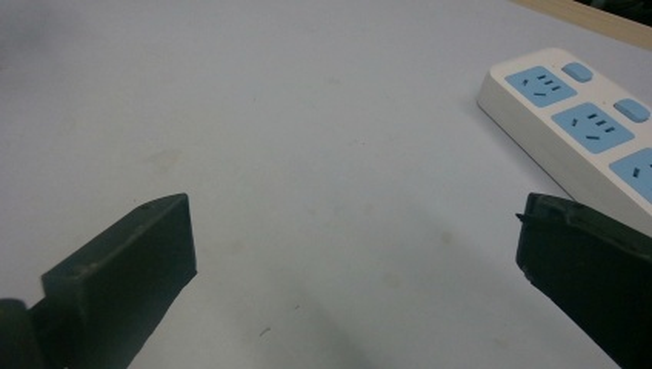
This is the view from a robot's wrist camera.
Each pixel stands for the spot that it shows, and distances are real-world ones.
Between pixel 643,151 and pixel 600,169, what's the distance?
32 millimetres
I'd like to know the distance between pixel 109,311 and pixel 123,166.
197 millimetres
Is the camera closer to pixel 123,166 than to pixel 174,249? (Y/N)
N
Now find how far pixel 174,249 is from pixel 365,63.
251 millimetres
